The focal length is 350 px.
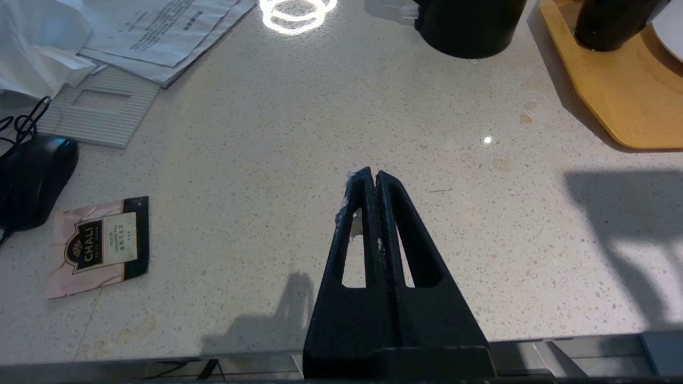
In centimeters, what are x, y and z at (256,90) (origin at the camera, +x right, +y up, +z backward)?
(-11.0, 13.2, -44.3)

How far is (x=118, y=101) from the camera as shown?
0.429m

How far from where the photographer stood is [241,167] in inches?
15.22

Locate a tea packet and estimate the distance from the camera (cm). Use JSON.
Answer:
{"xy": [98, 246], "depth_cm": 33.6}

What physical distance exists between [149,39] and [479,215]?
490mm

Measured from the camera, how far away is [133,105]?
425mm

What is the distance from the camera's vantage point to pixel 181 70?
17.81 inches

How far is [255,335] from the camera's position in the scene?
0.302 metres

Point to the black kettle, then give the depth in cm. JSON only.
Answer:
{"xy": [469, 26], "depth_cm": 43.6}

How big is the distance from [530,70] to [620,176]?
0.175 metres

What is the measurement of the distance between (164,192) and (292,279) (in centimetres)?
17.1

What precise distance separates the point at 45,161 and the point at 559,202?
540 mm

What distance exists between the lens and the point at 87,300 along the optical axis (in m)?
0.317

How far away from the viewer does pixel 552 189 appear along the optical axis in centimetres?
37.1

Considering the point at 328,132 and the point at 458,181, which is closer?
the point at 458,181

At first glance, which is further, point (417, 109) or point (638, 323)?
point (417, 109)

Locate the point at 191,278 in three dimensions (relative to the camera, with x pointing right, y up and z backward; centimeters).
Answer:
(-14.2, -7.9, -32.6)

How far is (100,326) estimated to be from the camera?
1.002ft

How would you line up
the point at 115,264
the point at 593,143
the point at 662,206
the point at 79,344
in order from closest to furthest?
the point at 79,344, the point at 115,264, the point at 662,206, the point at 593,143

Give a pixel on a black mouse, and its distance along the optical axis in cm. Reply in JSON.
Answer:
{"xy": [32, 182], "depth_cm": 34.9}
